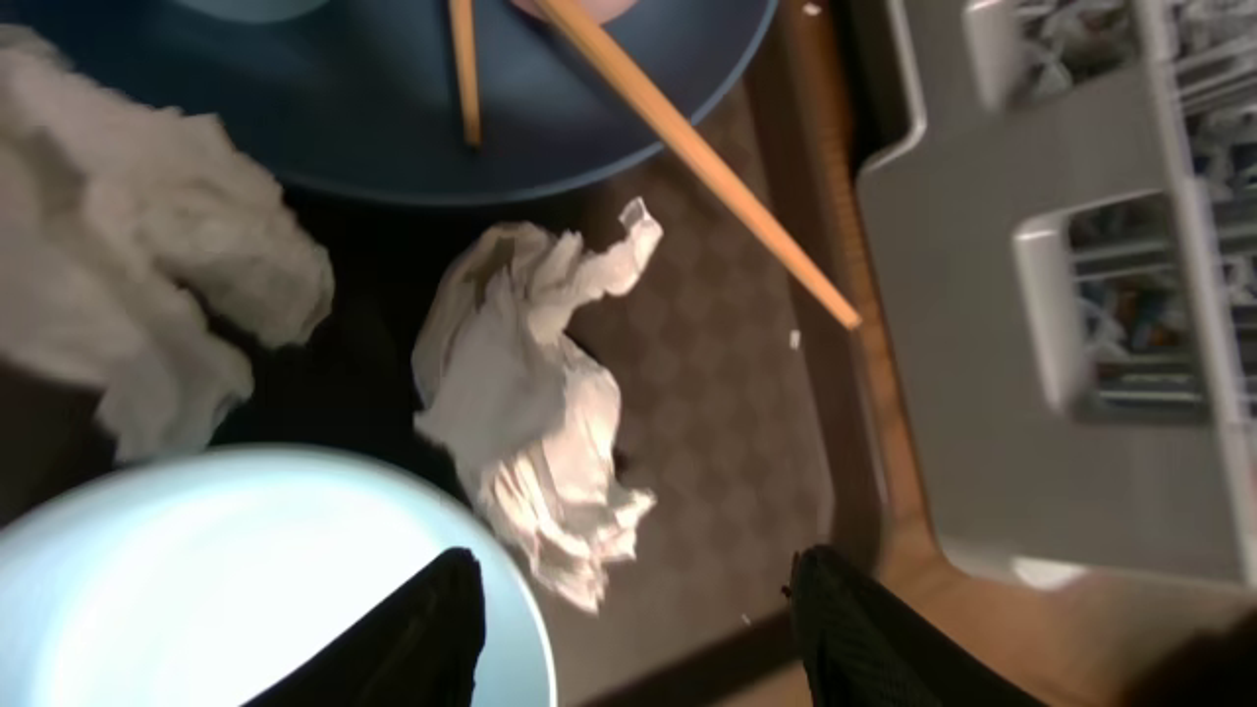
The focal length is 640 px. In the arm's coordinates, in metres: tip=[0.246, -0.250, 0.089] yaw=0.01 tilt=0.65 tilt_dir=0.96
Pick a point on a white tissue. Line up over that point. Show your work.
White tissue: at (560, 488)
Spot straight below the gripper: (517, 506)
Error right in the image ≈ 0.011 m
Error up in the image ≈ 0.004 m
Image right, in the arm's axes = (cos(yaw), sin(yaw)) = (cos(0.01), sin(0.01)) = (1.000, 0.010)
Image up, in the arm's axes = (-sin(yaw), cos(yaw)) = (-0.010, 1.000)
Move = error right * image right + error up * image up = 0.011 * (1.000, 0.010) + 0.004 * (-0.010, 1.000) = (0.011, 0.004) m
Target = tip + move = (0.246, -0.250) + (0.011, 0.004) = (0.257, -0.246) m
Length of the move = sqrt(0.011^2 + 0.004^2) = 0.012 m
Already lined up (within 0.02 m)? 0.012 < 0.02, so yes
